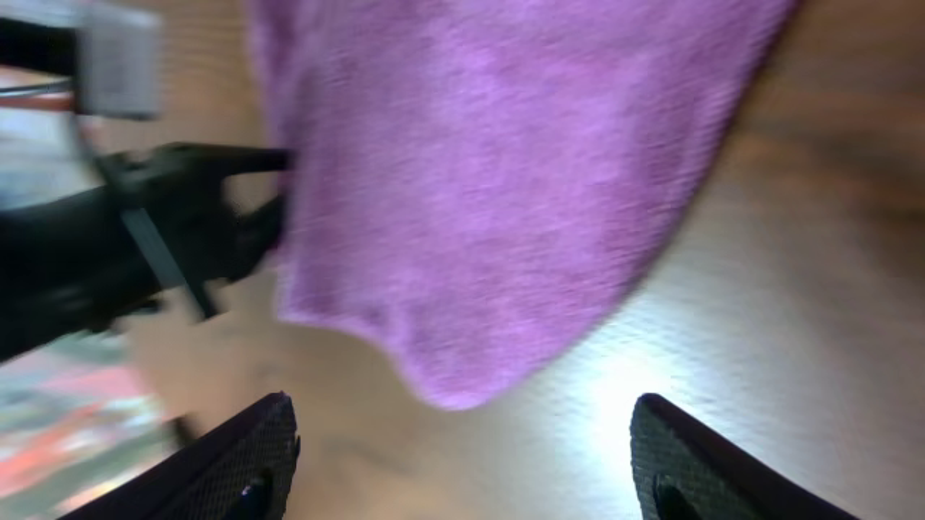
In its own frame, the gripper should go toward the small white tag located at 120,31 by 131mm left and 76mm up.
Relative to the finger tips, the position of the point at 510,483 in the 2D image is lower.
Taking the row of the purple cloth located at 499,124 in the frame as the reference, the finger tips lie below it.
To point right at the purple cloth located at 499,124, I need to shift 15mm right and 43mm up.
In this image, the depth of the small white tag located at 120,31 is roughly 179mm.
